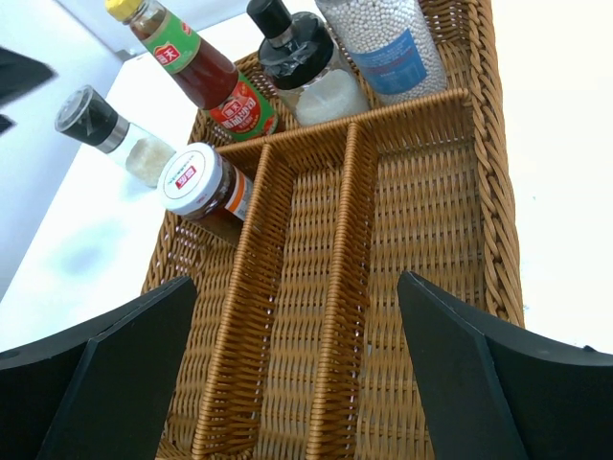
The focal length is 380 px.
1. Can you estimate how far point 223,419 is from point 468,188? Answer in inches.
9.5
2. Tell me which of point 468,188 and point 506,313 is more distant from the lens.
point 468,188
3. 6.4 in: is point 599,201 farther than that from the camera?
yes
